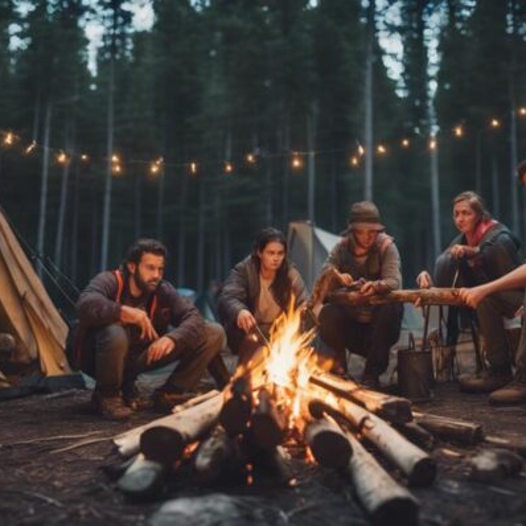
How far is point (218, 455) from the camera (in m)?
2.254
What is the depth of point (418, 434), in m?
2.725
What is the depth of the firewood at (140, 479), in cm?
210.7
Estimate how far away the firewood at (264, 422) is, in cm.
220.9
